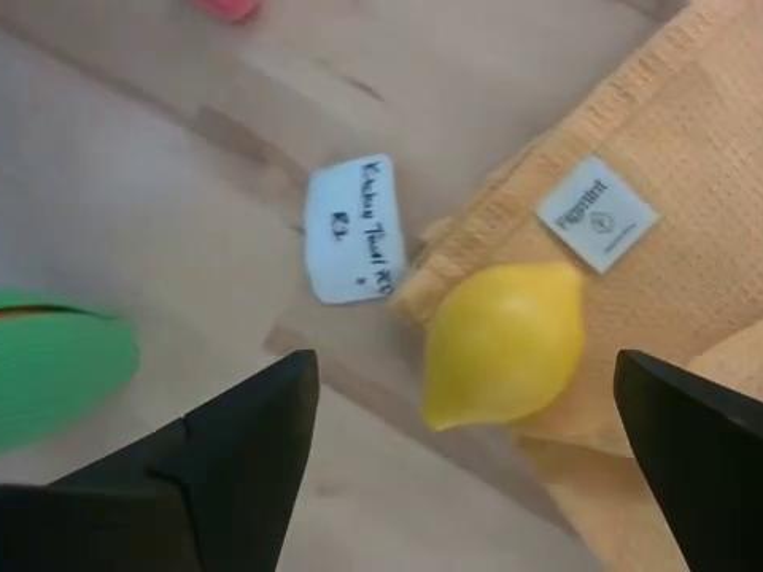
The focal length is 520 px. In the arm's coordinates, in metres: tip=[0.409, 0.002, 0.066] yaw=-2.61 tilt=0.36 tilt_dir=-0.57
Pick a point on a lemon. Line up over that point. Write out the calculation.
Lemon: pixel (504, 343)
Going straight down, the gripper lands at: (491, 344)
Error right in the image: about 0.004 m
Error up in the image: about 0.000 m
Image right, in the arm's axes = (cos(yaw), sin(yaw)) = (cos(-2.61), sin(-2.61)) = (-0.862, -0.507)
Image up, in the arm's axes = (-sin(yaw), cos(yaw)) = (0.507, -0.862)
Move = error right * image right + error up * image up = 0.004 * (-0.862, -0.507) + 0.000 * (0.507, -0.862) = (-0.003, -0.002) m
Goal = tip + move = (0.409, 0.002) + (-0.003, -0.002) = (0.406, 0.000) m
Distance to move = sqrt((-0.003)^2 + (-0.002)^2) = 0.004 m
Lined up before the move (within 0.02 m)? 0.004 < 0.02, so yes
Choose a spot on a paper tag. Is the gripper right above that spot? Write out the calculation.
Paper tag: pixel (592, 212)
Going straight down, the gripper lands at: (491, 344)
Error right in the image: about 0.030 m
Error up in the image: about 0.039 m
Image right, in the arm's axes = (cos(yaw), sin(yaw)) = (cos(-2.61), sin(-2.61)) = (-0.862, -0.507)
Image up, in the arm's axes = (-sin(yaw), cos(yaw)) = (0.507, -0.862)
Move = error right * image right + error up * image up = 0.030 * (-0.862, -0.507) + 0.039 * (0.507, -0.862) = (-0.006, -0.049) m
Goal = tip + move = (0.409, 0.002) + (-0.006, -0.049) = (0.403, -0.047) m
Distance to move = sqrt((-0.006)^2 + (-0.049)^2) = 0.049 m
Lined up (within 0.02 m)? 0.049 >= 0.02, so no
